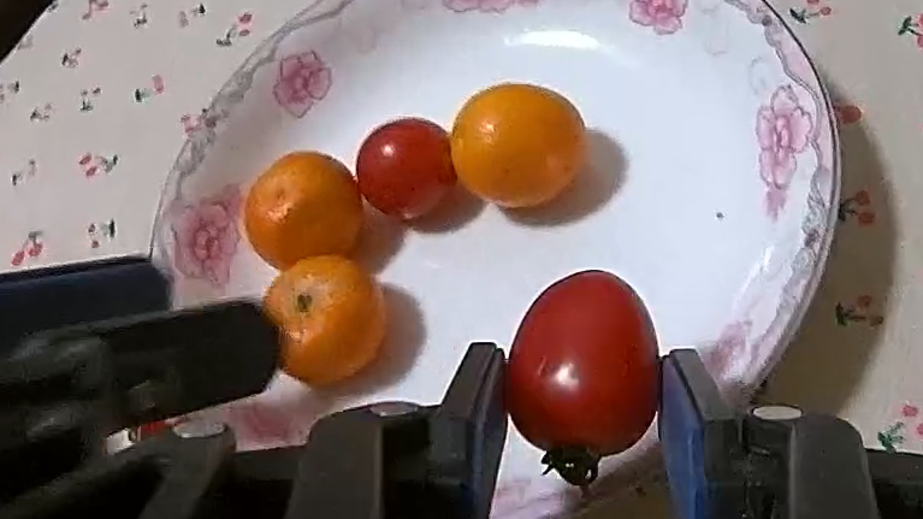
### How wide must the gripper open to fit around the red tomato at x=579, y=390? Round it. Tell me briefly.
I'd say 3 cm.

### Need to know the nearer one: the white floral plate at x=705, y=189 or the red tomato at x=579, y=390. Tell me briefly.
I'd say the red tomato.

